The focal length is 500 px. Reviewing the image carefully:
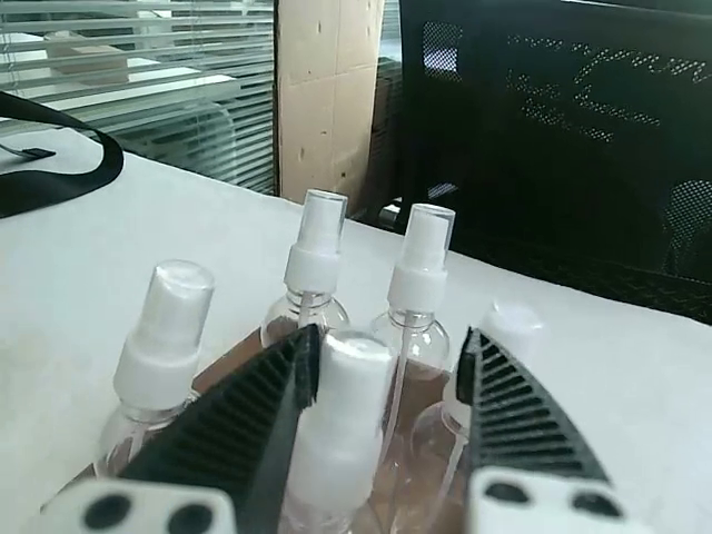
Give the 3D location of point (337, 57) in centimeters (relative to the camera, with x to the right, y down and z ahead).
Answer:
(-2.8, -47.1, 117.2)

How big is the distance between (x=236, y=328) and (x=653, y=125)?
441 mm

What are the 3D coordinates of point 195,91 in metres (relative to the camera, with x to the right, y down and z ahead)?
(-0.314, -0.344, 1.032)

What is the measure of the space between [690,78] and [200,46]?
858 millimetres

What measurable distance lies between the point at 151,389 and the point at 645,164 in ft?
1.74

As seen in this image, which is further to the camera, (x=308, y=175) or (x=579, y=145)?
(x=308, y=175)

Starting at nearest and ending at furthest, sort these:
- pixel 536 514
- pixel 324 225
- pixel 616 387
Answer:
pixel 536 514 → pixel 324 225 → pixel 616 387

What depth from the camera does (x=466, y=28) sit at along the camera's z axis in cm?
52.9

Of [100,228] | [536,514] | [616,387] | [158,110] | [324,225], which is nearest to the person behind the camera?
[536,514]

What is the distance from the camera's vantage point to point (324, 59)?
113.7 cm

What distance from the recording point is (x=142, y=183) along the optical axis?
57.5 cm

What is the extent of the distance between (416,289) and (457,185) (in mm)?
440

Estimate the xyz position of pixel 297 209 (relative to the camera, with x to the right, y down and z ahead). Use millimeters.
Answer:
(-54, -54, 526)

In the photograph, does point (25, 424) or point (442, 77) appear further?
point (442, 77)

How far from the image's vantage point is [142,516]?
0.07 m

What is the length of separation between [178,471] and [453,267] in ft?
1.24

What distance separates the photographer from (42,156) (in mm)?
630

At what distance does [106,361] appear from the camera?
33.2 cm

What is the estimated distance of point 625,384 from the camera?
1.065 feet

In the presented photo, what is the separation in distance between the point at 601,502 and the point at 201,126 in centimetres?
110.3

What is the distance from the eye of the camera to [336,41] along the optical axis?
1.15 meters

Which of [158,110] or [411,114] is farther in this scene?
[158,110]

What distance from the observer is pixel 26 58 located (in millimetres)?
769
